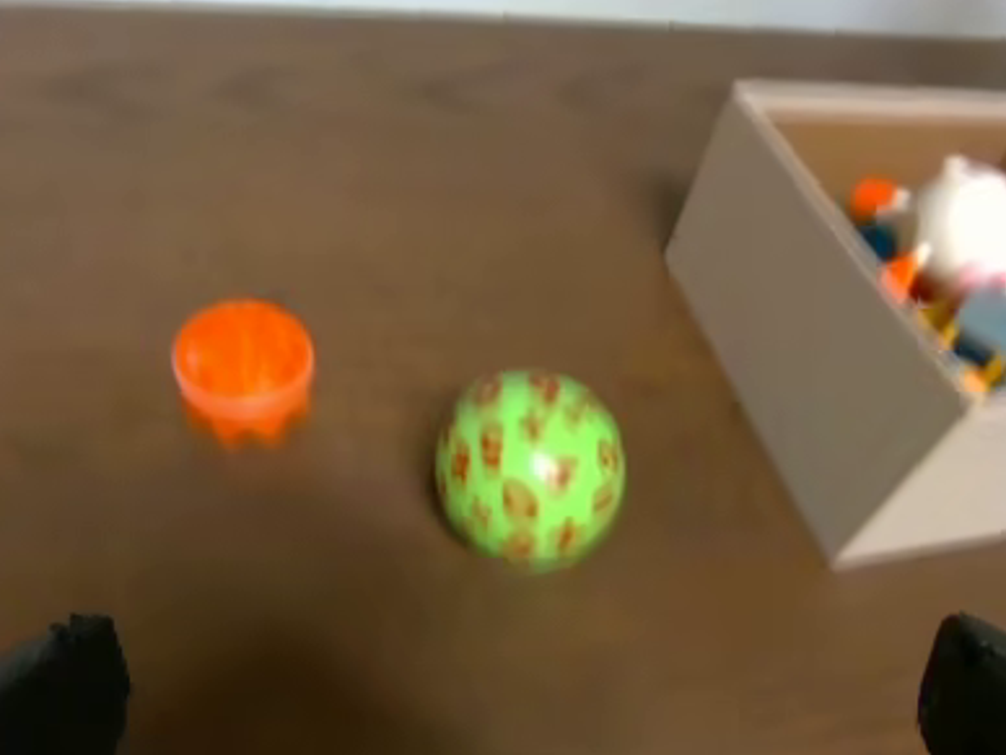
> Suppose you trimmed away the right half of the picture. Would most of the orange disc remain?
Yes
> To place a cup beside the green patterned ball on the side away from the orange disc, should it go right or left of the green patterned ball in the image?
Right
